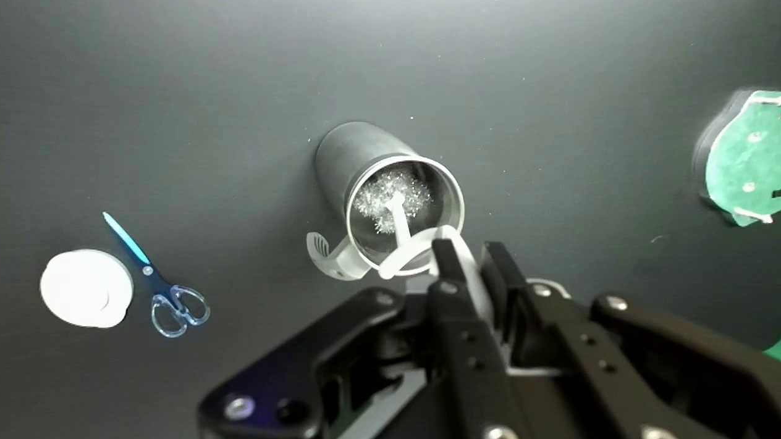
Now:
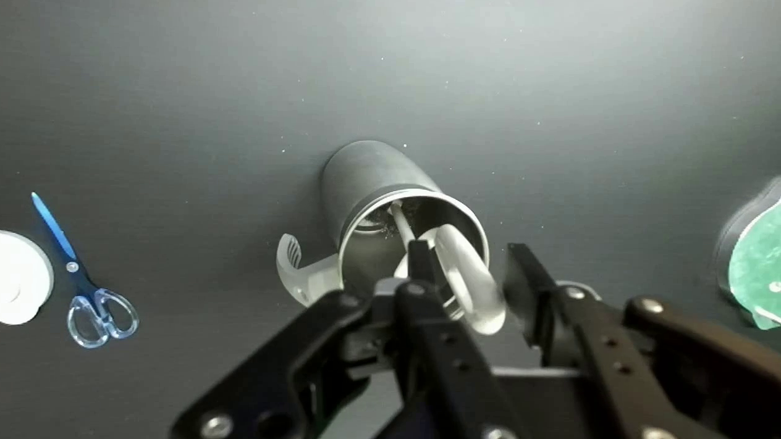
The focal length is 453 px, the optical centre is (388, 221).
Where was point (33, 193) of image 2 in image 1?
[104, 213]
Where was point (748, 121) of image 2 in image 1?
[705, 46]
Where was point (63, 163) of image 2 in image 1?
[126, 182]
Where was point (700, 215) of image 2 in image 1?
[674, 135]
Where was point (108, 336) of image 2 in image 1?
[187, 325]
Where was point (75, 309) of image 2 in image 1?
[155, 306]
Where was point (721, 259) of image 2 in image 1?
[698, 171]
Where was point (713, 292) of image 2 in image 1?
[695, 201]
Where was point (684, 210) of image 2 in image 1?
[660, 133]
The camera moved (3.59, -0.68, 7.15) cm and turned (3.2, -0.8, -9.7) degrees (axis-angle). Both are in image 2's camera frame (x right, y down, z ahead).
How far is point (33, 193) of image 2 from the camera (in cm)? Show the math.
In image 1: (104, 213)
Lens distortion: small
With the camera's turn undone = (104, 213) rotated by (-3.2, 0.8, 9.7) degrees = (117, 191)
Parallax in x = 117 - 33 = 84 px
Pixels from centre = 117 - 388 = -271 px
Depth = (focal length * move right - pixels from centre * move ahead) / parallax = (453 * 3.59 - (-271) * 7.15) / 84 = (1626.27 - (-1937.65)) / 84 = 3563.92 / 84 = 42.4 cm
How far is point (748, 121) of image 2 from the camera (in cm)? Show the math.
In image 1: (705, 46)
Lens distortion: small
With the camera's turn undone = (705, 46) rotated by (-3.2, 0.8, 9.7) degrees = (732, 128)
Parallax in x = 732 - 748 = -16 px
Pixels from centre = 732 - 388 = 344 px
Depth = (focal length * move right - pixels from centre * move ahead) / parallax = (453 * 3.59 - 344 * 7.15) / (-16) = (1626.27 - 2459.6) / (-16) = -833.33 / (-16) = 52.1 cm
